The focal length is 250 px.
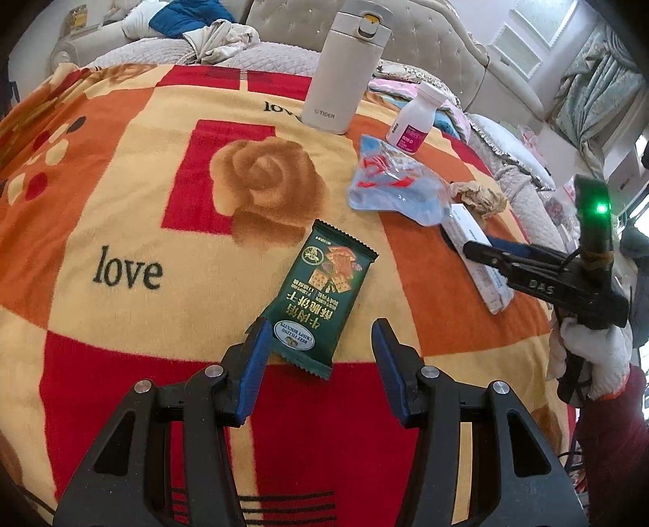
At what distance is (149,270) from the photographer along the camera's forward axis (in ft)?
0.432

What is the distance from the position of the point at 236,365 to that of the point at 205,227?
111 mm

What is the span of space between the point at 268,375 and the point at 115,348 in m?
0.094

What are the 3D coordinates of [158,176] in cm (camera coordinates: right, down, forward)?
(-13.5, -7.4, 16.6)

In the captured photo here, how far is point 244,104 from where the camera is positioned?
0.252 meters

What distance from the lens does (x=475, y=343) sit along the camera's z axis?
0.600 ft

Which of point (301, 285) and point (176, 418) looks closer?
point (176, 418)

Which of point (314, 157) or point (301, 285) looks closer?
point (301, 285)

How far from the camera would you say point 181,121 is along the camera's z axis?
0.682 ft

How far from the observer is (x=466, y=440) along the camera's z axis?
13.3 centimetres

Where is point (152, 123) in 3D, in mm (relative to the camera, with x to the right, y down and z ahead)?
(-183, -154, 193)

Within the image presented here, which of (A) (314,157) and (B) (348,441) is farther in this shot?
(A) (314,157)

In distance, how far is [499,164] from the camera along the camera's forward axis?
3.358 feet

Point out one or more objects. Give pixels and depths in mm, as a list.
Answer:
- white thermos (345, 69): 204 mm
- green biscuit wrapper (321, 292): 150 mm
- pink label (411, 140): 294 mm

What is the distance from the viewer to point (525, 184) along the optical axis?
91.7cm

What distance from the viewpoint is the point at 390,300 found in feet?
0.582

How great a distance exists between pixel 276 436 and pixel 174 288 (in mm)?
104

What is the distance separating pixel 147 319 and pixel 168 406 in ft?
0.247
